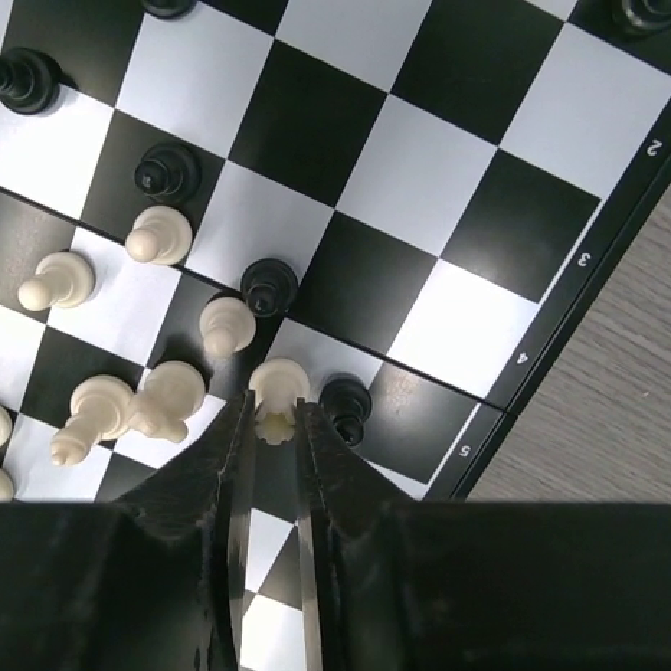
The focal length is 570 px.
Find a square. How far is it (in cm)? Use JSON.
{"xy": [197, 64], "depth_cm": 14.0}
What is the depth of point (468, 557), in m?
0.032
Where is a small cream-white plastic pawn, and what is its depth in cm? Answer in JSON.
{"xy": [280, 382], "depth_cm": 15.9}
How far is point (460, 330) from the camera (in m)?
0.159
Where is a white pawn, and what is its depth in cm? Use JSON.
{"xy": [159, 238], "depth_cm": 13.5}
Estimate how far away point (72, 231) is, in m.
0.155
